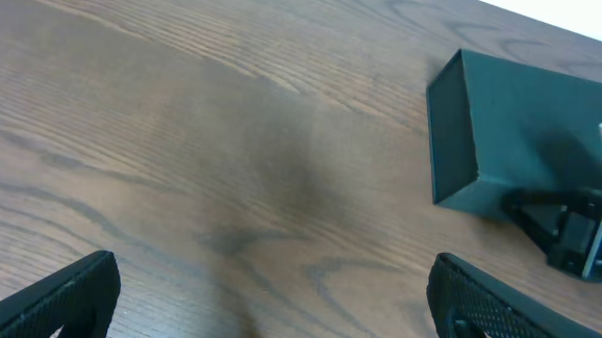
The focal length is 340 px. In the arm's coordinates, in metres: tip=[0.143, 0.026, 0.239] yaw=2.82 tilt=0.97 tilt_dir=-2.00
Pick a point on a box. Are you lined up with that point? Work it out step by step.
Box: pixel (515, 112)
Going straight down, the gripper lands at: (227, 316)
Offset right in the image ≈ 0.298 m
Offset up in the image ≈ 0.200 m
Image right, in the arm's axes = (cos(yaw), sin(yaw)) = (cos(2.82), sin(2.82)) = (-0.949, 0.316)
Image up, in the arm's axes = (-sin(yaw), cos(yaw)) = (-0.316, -0.949)
Move = offset right · image right + offset up · image up = 0.298 · (-0.949, 0.316) + 0.200 · (-0.316, -0.949) = (-0.346, -0.096) m
Goal = tip + move = (0.143, 0.026) + (-0.346, -0.096) = (-0.203, -0.070) m
Distance to move = √((-0.346)² + (-0.096)²) = 0.359 m
Lined up (within 0.02 m)? 0.359 ≥ 0.02, so no
